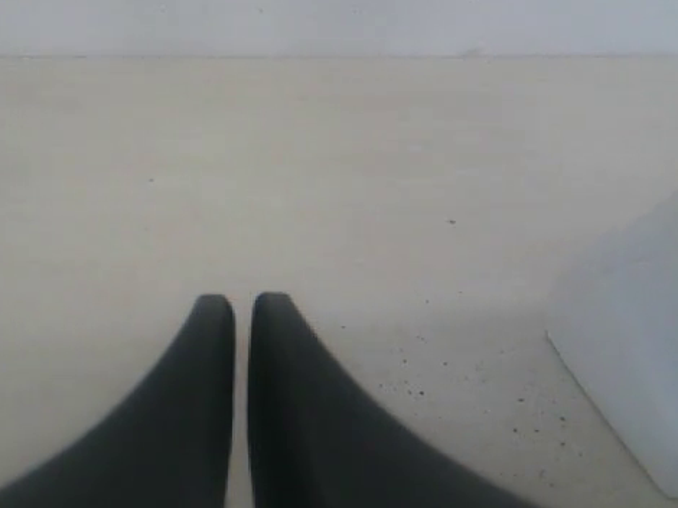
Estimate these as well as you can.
For the fingertips to be even with the white rounded block, the arm must advance 186 millimeters.
With respect to the gripper tips, the lateral displacement of the white rounded block is 174 millimeters right.
